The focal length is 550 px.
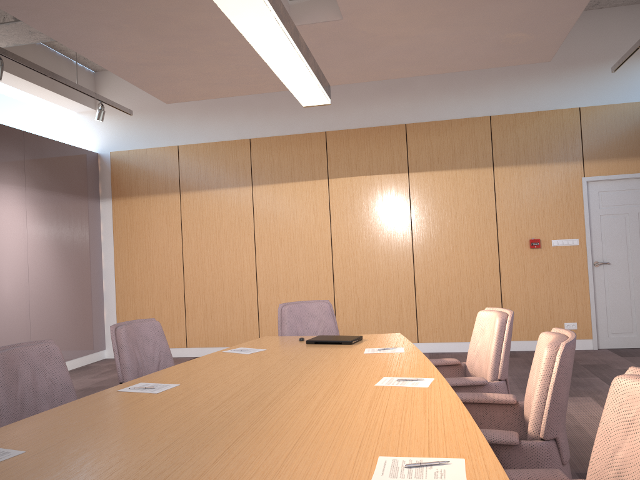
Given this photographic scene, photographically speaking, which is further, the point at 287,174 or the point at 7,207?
the point at 287,174

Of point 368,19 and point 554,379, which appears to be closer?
point 554,379

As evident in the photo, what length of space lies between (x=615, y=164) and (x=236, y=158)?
16.2 ft

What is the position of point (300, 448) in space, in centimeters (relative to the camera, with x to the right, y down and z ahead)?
(-6, 62, 165)

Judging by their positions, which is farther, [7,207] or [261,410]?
[7,207]

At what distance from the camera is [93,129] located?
27.1ft

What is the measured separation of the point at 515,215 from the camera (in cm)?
710

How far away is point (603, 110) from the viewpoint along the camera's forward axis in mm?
6929

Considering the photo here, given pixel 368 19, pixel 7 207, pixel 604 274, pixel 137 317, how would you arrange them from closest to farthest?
pixel 368 19
pixel 7 207
pixel 604 274
pixel 137 317

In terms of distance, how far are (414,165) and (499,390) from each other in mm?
4735

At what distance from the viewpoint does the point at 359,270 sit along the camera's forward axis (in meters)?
7.47

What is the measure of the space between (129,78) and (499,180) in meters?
4.60

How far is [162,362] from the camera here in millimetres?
3808

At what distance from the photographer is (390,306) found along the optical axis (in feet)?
24.2

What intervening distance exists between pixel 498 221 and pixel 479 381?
179 inches

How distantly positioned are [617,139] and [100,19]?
604cm

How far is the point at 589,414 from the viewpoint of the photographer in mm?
4290

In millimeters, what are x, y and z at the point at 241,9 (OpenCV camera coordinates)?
(-338, -992, 2387)

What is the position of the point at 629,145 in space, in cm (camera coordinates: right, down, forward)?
(384, -116, 686)

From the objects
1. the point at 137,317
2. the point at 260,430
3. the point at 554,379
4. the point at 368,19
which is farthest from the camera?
the point at 137,317

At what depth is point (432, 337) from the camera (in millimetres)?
7263

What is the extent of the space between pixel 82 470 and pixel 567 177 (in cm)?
678

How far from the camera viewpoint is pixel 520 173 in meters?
7.10
